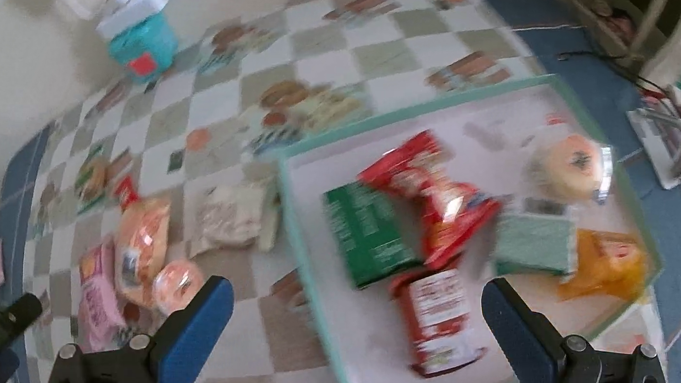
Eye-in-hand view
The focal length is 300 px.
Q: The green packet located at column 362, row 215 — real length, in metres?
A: About 0.070 m
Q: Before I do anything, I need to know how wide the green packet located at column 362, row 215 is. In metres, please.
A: About 0.043 m
